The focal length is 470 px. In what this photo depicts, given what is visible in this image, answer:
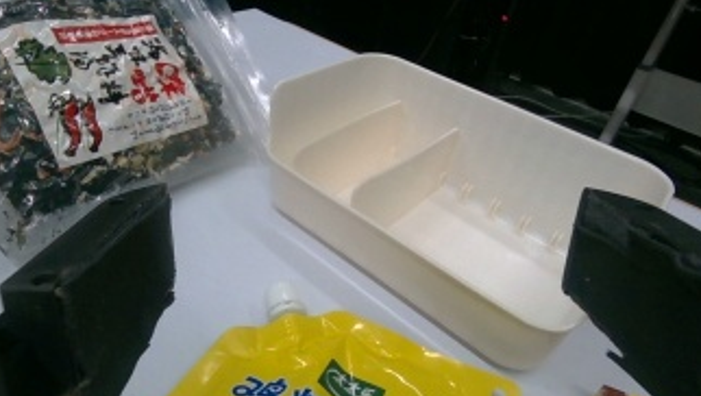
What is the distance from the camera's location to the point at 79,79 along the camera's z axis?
30.4cm

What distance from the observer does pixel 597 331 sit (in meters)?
0.313

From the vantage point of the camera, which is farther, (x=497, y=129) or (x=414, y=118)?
(x=414, y=118)

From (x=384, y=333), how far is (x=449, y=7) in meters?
1.477

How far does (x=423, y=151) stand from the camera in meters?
0.339

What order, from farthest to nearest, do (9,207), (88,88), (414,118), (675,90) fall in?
(675,90) → (414,118) → (88,88) → (9,207)

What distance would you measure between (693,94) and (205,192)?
5.470 ft

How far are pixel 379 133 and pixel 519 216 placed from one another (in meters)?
0.125

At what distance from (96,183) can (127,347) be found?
27.2 cm

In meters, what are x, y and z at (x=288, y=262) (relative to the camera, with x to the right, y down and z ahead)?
(-0.043, 0.043, 0.320)

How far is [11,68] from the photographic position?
0.279m

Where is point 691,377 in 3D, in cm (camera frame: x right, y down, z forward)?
(4.7, 2.5, 6.9)

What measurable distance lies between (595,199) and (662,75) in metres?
1.768

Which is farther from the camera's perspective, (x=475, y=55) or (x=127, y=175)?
(x=475, y=55)

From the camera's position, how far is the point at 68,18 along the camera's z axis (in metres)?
0.312

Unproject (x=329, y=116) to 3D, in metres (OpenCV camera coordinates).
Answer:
(-0.017, -0.065, 0.377)

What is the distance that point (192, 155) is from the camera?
0.360 metres

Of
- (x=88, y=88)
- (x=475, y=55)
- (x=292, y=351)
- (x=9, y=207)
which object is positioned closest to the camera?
(x=292, y=351)

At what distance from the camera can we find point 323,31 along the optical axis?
164.7cm

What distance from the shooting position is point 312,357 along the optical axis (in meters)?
0.247

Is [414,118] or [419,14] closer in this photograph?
[414,118]

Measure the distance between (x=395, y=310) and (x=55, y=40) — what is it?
0.286 m

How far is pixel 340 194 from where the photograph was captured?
37.7 cm
